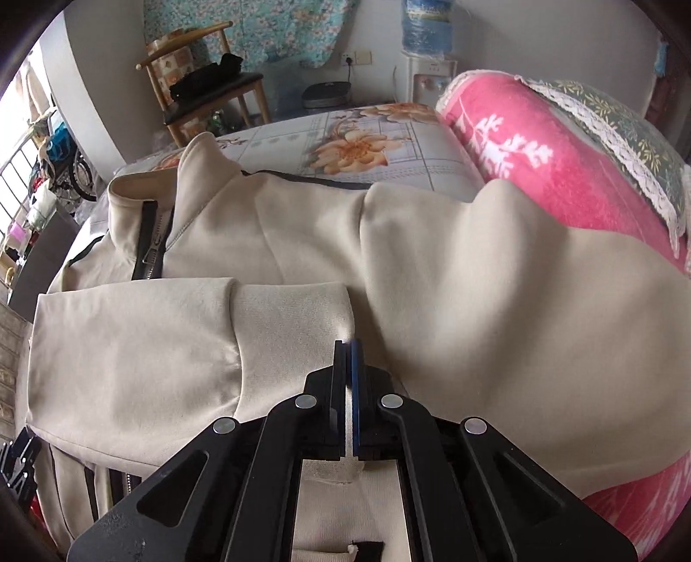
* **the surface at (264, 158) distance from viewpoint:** 25.3 cm
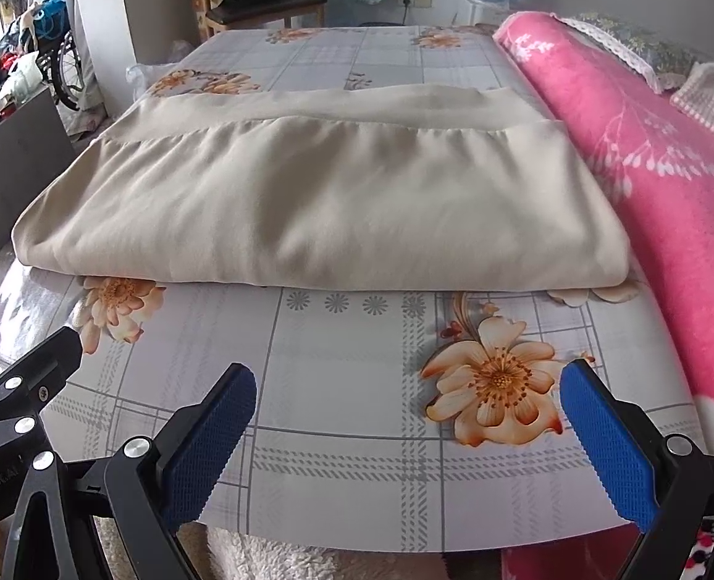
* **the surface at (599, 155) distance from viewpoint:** 32.8 cm
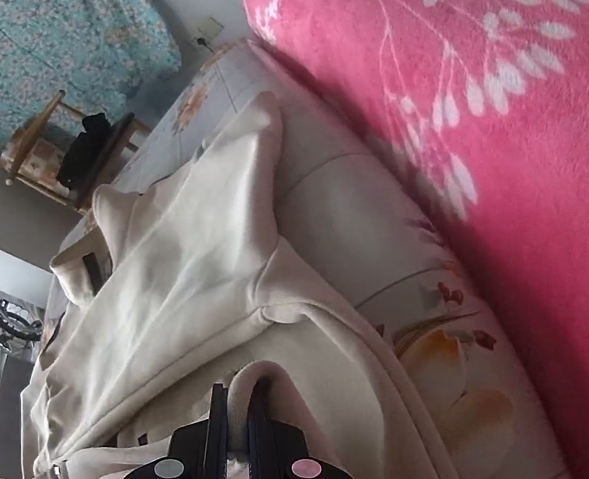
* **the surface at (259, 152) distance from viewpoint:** 25.0 cm
